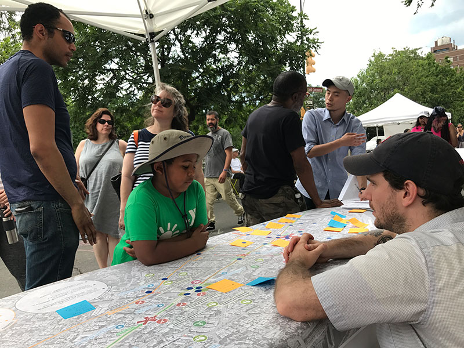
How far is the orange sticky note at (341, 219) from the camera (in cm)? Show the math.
Edge pixels: (333, 216), (347, 223)
Real size: about 10.5 cm
Apparent size = sqrt((347 - 333)^2 + (223 - 216)^2) = 16 px
Focal length: about 340 px
Depth = focal length * real size / apparent size = 340 * 10.5 / 16 = 223.1 cm
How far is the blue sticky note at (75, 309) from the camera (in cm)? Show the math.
Edge pixels: (60, 315), (91, 304)
Real size: about 11.7 cm
Apparent size = sqrt((91 - 60)^2 + (315 - 304)^2) = 33 px
Depth = focal length * real size / apparent size = 340 * 11.7 / 33 = 120.5 cm
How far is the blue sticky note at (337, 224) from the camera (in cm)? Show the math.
Edge pixels: (329, 221), (345, 226)
Real size: about 10.8 cm
Apparent size = sqrt((345 - 329)^2 + (226 - 221)^2) = 17 px
Depth = focal length * real size / apparent size = 340 * 10.8 / 17 = 216.0 cm
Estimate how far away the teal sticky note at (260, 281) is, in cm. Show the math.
Edge pixels: (247, 283), (275, 280)
Real size: about 11.0 cm
Apparent size = sqrt((275 - 247)^2 + (283 - 280)^2) = 28 px
Depth = focal length * real size / apparent size = 340 * 11.0 / 28 = 133.6 cm
